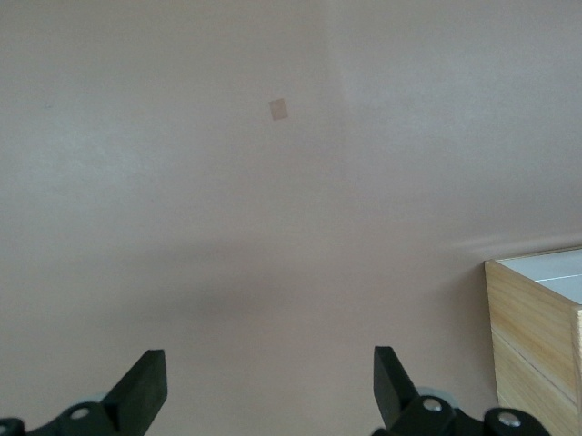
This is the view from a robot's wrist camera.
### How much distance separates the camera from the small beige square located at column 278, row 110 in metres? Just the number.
0.54

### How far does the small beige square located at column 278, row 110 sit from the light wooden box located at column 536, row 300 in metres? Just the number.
0.43

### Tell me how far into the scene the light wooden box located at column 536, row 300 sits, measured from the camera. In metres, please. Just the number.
0.43

